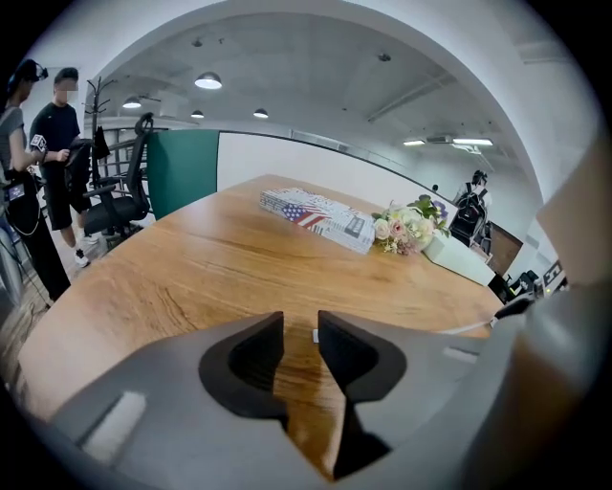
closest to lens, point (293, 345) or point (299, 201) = point (293, 345)
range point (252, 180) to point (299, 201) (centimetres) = 36.4
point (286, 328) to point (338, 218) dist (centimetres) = 22.2
